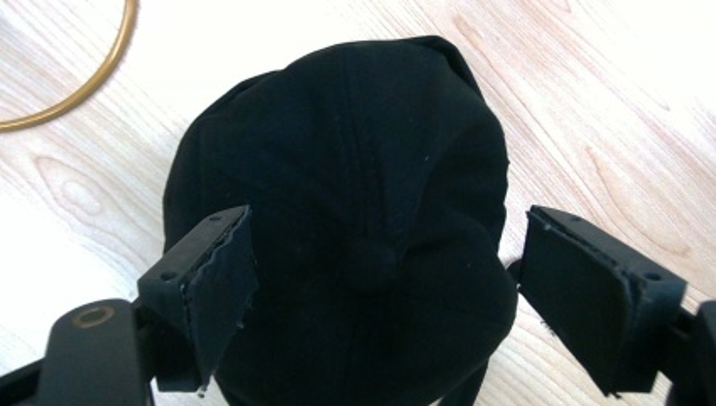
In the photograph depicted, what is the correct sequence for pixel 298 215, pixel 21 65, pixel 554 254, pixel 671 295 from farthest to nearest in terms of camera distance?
pixel 21 65 → pixel 298 215 → pixel 554 254 → pixel 671 295

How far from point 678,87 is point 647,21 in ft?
0.152

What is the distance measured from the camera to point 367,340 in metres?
0.129

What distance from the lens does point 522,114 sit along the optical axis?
0.224 meters

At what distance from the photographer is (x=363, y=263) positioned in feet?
0.405

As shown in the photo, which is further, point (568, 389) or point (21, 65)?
point (568, 389)

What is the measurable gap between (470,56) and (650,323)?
19.4 centimetres

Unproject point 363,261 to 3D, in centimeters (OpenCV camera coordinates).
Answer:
(0.2, 2.0, 12.4)

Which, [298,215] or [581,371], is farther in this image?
[581,371]

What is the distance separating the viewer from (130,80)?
0.205 m

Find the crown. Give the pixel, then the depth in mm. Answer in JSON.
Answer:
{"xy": [355, 153], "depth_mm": 124}

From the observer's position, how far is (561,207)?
227mm

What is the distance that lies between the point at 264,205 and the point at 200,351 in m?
0.058

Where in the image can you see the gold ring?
[83,93]

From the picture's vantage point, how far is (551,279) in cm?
8.5

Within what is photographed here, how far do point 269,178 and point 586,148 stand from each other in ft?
0.675

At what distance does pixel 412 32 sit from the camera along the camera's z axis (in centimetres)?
21.8

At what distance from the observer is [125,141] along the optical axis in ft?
0.674

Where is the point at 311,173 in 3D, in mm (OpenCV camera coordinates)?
(-15, -10, 124)
